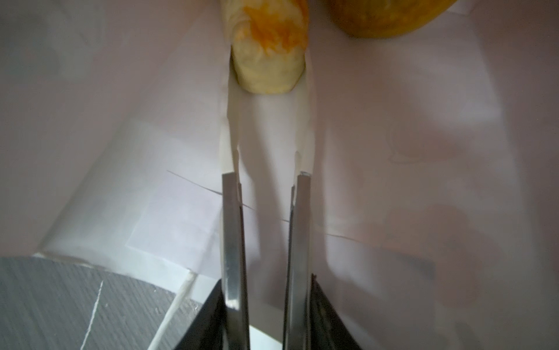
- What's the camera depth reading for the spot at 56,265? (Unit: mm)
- 148 millimetres
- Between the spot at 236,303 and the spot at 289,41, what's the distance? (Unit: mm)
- 129 millimetres
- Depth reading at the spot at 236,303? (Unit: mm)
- 75 millimetres
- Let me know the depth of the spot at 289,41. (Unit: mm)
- 115 millimetres
